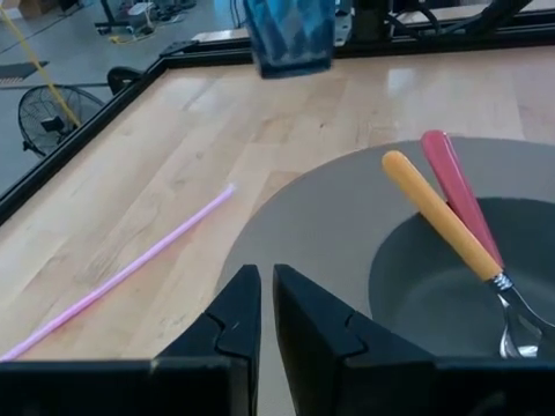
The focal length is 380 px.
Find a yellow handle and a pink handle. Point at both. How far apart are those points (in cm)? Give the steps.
Yellow handle: at (474, 253), depth ≈ 22.3 cm
Pink handle: at (438, 150), depth ≈ 24.4 cm
Difference across the image ≈ 6.6 cm
Depth difference = 24.4 − 22.3 = 2.1 cm
Distance = √(difference across the image² + depth difference²) = √(6.6² + 2.1²) = 6.9 cm
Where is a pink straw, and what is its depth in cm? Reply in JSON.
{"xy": [184, 227], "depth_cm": 37.4}
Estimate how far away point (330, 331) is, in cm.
6.7
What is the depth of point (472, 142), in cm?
36.8
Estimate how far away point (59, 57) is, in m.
4.33
